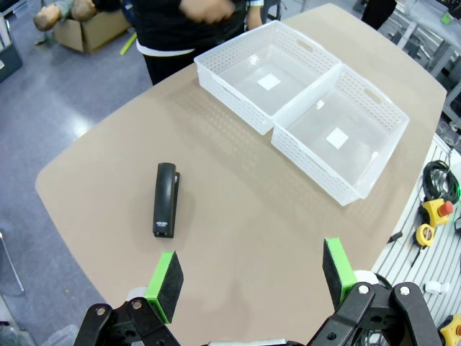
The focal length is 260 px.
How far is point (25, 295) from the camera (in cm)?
105.6
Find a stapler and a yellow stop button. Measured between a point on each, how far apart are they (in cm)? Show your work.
Stapler: pixel (166, 200), depth ~ 39.8 cm
Yellow stop button: pixel (436, 213), depth ~ 58.2 cm
Gap across the image ~ 69.1 cm
Depth gap = 58.2 - 39.8 = 18.4 cm
Total distance = sqrt(gap across the image**2 + depth gap**2) = sqrt(69.1**2 + 18.4**2) = 71.5 cm
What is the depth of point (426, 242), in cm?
55.7
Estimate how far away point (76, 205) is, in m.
0.423
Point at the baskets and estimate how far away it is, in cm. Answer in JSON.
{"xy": [270, 73], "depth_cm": 61.1}
